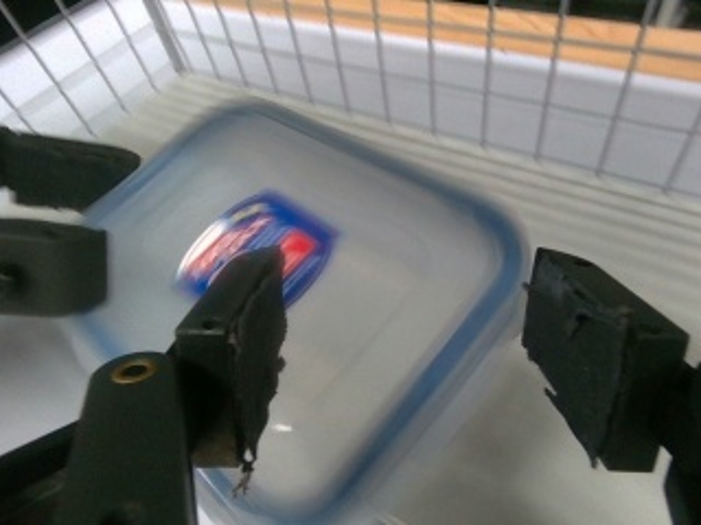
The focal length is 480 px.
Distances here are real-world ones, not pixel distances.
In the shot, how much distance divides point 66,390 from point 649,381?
0.679 feet

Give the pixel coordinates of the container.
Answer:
(388, 287)

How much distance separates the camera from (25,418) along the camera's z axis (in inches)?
7.48

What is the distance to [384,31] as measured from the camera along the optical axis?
0.698 ft

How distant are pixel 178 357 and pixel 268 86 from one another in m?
0.247

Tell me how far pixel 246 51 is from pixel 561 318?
0.822ft

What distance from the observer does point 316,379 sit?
0.164 meters

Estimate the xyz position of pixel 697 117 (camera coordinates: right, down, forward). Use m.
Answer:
(0.124, -0.052, 0.167)

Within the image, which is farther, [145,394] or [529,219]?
[529,219]

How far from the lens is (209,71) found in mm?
307

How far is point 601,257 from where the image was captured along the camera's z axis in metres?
0.174

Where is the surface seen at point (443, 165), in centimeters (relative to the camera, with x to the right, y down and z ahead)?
(4.3, -4.5, 22.0)

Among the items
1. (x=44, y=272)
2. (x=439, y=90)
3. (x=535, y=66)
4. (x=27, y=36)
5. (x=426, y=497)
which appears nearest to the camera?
(x=44, y=272)

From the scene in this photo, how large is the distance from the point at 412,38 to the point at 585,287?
16.4 centimetres

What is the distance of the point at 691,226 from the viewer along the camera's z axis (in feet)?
0.577

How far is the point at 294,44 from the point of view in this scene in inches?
9.79

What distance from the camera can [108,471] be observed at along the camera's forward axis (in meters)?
0.050

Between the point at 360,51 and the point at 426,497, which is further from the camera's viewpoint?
the point at 360,51
